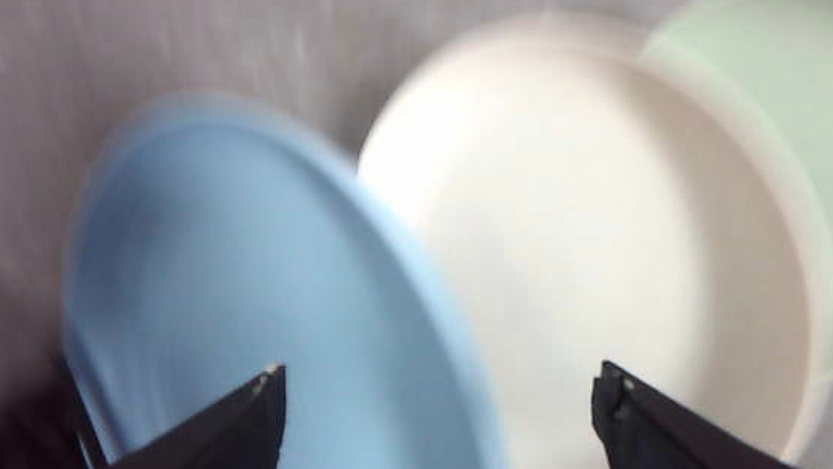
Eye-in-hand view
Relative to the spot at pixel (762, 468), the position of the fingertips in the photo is higher.
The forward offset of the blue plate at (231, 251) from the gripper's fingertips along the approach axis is 102 mm.
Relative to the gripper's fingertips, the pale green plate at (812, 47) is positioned 178 mm right, 46 mm up and 231 mm forward.
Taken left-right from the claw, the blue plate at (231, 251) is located 71 mm left.
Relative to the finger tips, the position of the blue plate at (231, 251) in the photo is higher.
